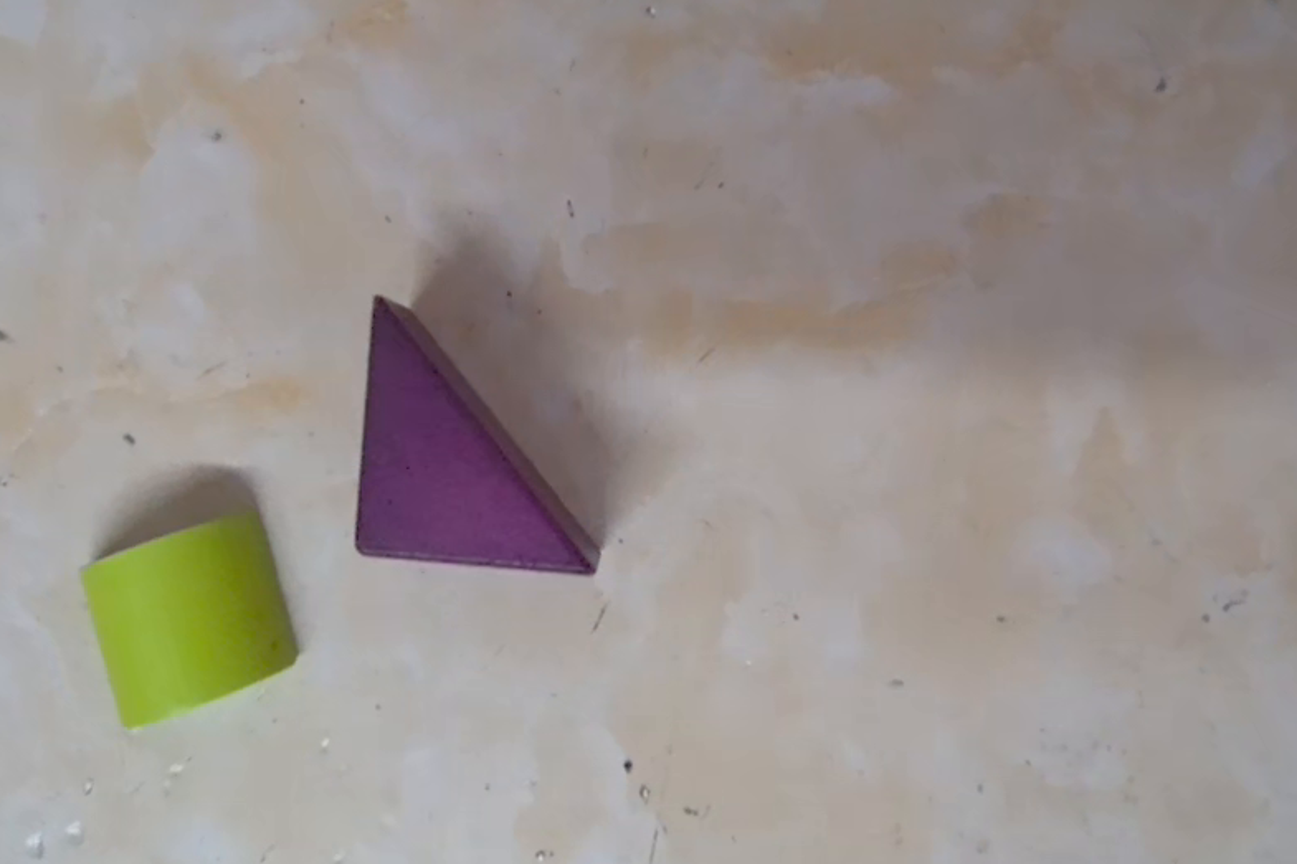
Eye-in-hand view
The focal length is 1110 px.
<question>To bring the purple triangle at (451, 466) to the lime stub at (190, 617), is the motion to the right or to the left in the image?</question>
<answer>Left.</answer>
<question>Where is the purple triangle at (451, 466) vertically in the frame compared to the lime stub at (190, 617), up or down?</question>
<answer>Up.</answer>
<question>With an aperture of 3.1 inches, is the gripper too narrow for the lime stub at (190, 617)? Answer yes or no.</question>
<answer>No.</answer>
